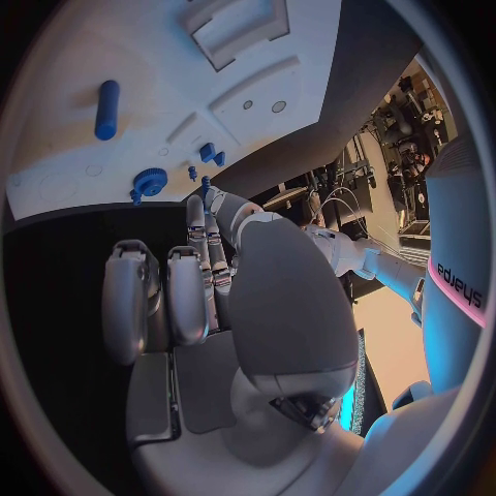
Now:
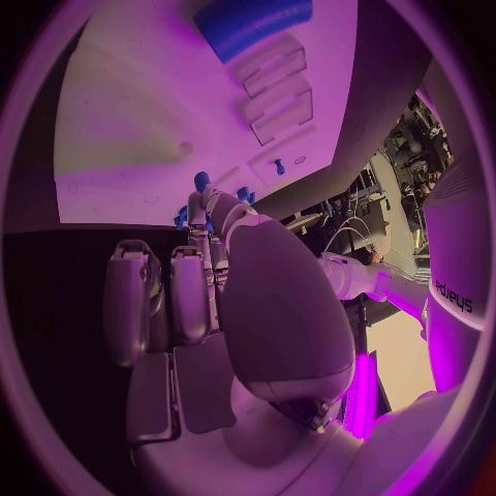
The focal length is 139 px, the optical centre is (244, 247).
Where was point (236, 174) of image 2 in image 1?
[193, 123]
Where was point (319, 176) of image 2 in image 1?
[304, 137]
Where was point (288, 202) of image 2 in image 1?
[269, 168]
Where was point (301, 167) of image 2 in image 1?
[281, 119]
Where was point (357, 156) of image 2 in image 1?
[348, 118]
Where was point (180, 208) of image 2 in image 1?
[133, 178]
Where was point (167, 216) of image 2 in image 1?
[121, 190]
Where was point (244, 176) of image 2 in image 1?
[205, 127]
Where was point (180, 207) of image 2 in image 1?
[133, 176]
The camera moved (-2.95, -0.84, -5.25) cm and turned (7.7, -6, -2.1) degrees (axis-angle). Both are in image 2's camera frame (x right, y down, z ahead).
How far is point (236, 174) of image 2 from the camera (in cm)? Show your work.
Same point in image 1: (193, 123)
Lens distortion: too large to triangulate
Estimated depth ≈ 21.5 cm
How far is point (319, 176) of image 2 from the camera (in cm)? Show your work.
Same point in image 1: (304, 137)
Lens distortion: too large to triangulate
Estimated depth ≈ 33.8 cm
